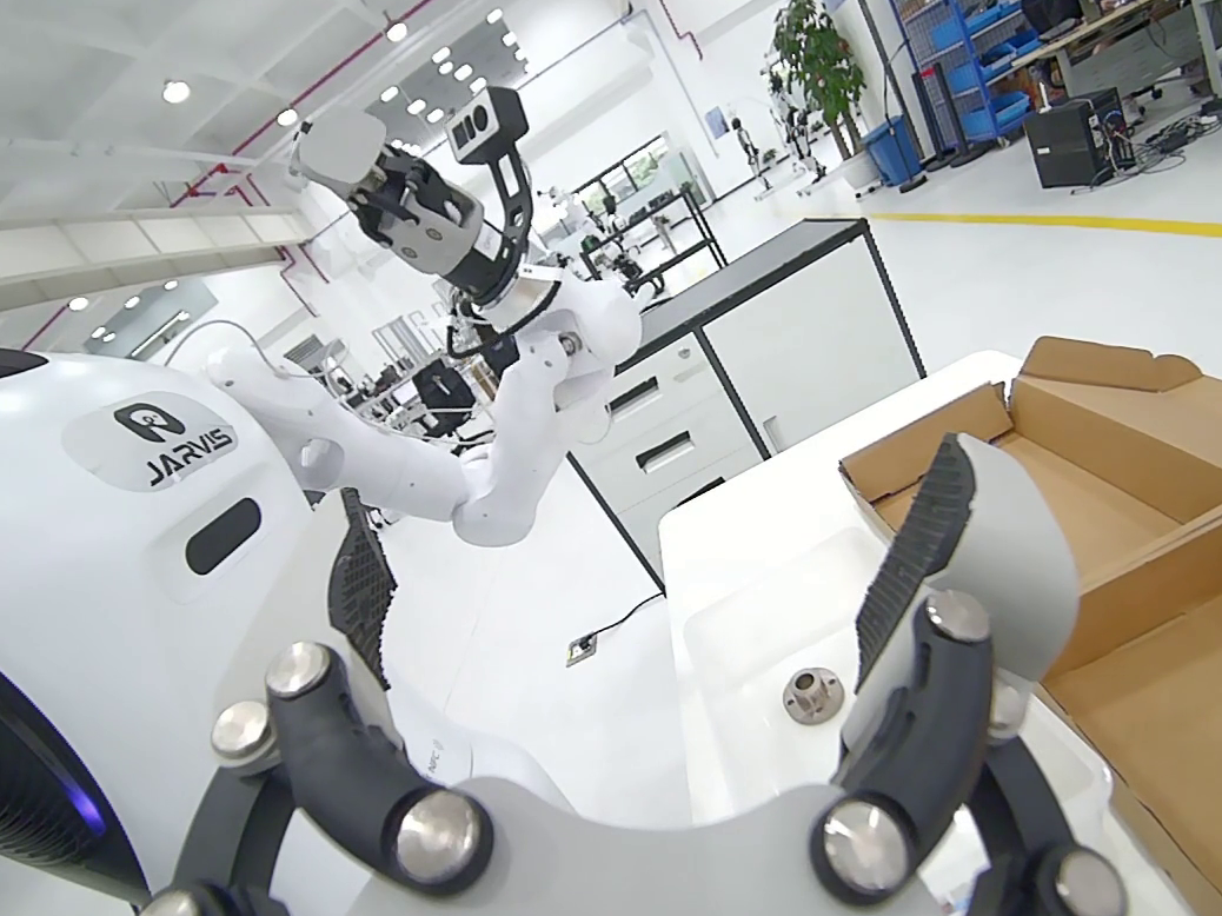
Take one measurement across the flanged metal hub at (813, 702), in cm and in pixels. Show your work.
Real size ~ 4.8 cm
Edge pixels: (813, 668), (813, 725)
Size in pixels = 725 - 668 = 57 px
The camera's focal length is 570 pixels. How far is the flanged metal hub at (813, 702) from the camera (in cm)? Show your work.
Depth = focal length * real size / size in pixels = 570 * 4.8 / 57 = 48.0 cm
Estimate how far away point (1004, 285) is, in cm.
258.6
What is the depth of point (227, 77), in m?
4.653
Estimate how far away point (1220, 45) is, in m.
2.760
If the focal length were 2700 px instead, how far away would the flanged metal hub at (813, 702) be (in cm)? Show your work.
Depth = focal length * real size / size in pixels = 2700 * 4.8 / 57 = 227.4 cm
